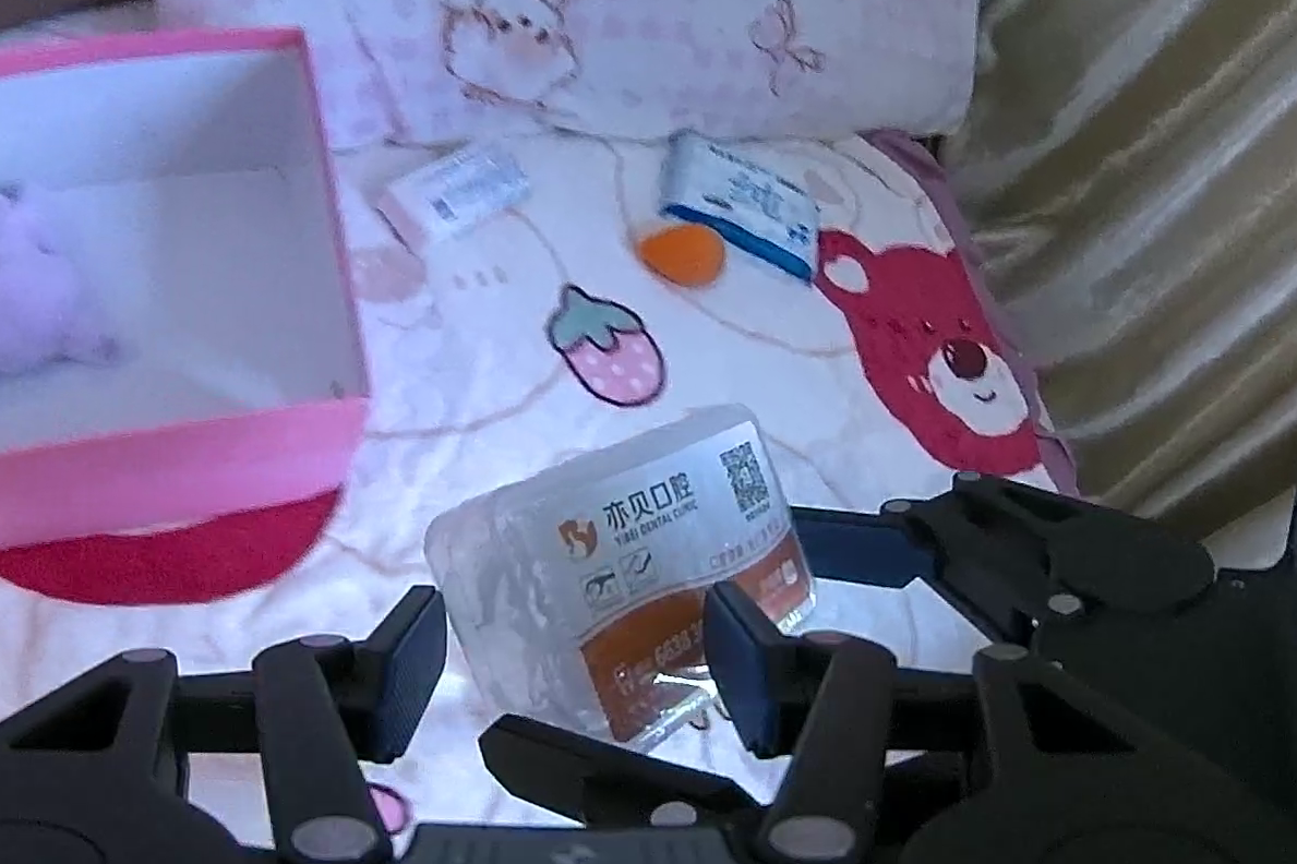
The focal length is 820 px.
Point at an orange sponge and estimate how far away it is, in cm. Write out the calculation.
Location: (680, 253)
Edges: (634, 250), (725, 260)
Apparent span = √((725 − 634)² + (260 − 250)²) = 92 px
Physical span ≈ 5.9 cm
Distance from the camera = focal length × physical span ÷ apparent span = 820 × 5.9 ÷ 92 = 52.6 cm
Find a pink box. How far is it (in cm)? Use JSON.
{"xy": [47, 460], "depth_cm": 24.9}
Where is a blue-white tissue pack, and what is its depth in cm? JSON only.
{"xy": [740, 204], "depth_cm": 53.7}
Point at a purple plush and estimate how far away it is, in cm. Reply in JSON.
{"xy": [14, 297], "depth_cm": 32.3}
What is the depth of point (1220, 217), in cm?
63.2
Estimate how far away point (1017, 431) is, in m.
0.572
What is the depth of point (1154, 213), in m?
0.694
